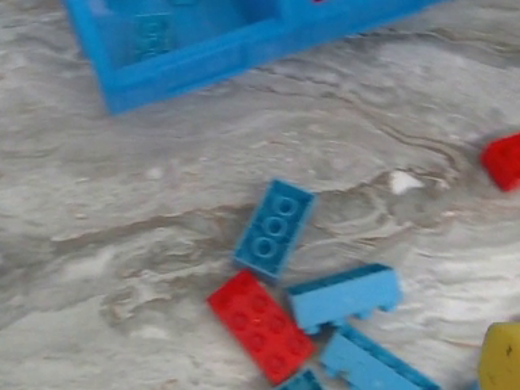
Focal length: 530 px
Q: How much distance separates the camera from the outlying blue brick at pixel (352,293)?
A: 30.6 cm.
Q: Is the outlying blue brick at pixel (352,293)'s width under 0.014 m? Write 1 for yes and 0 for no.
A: 0
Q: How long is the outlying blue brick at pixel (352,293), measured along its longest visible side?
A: Probably 6.4 cm.
